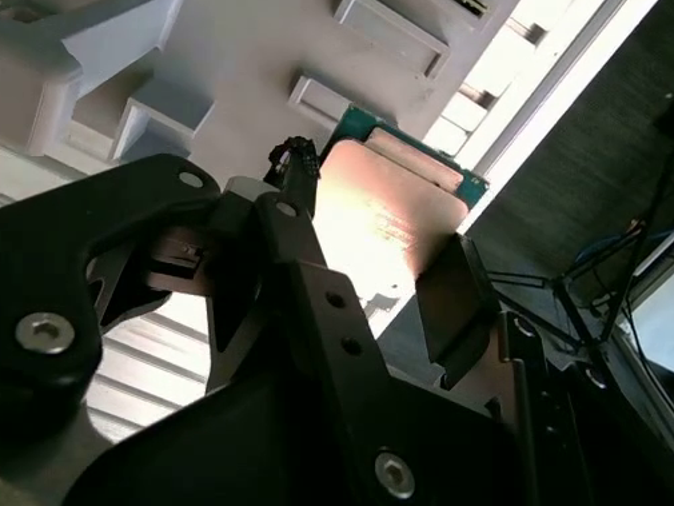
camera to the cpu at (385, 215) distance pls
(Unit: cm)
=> 14.9 centimeters
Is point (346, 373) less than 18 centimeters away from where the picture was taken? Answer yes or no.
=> Yes
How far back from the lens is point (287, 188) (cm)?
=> 13.0 centimeters
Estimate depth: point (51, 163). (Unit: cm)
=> 30.9 centimeters
